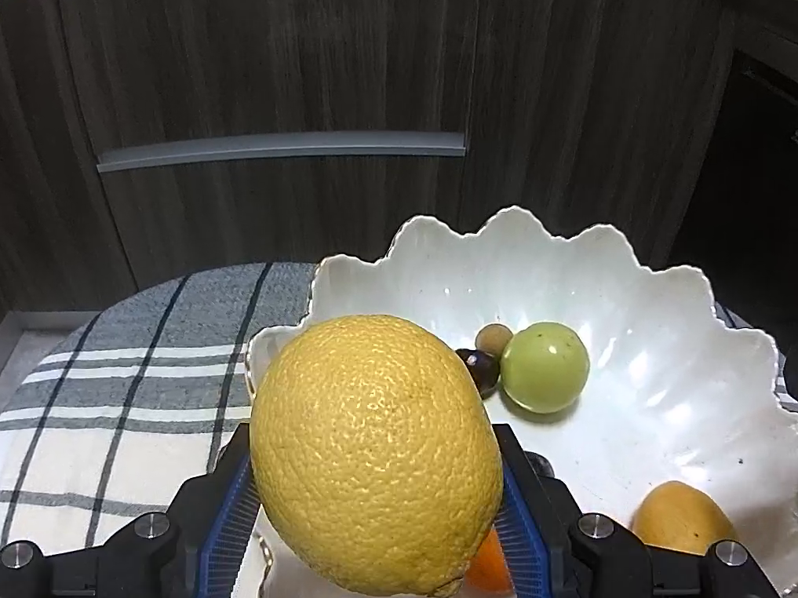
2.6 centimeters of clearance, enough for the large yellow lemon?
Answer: Nope
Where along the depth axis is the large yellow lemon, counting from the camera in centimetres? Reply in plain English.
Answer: The estimated depth of the large yellow lemon from the camera is 7.9 centimeters.
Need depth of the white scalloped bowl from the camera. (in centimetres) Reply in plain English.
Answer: The white scalloped bowl is at a depth of 24.8 centimeters.
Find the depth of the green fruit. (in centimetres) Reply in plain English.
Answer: The picture puts the green fruit at a depth of 23.2 centimeters.
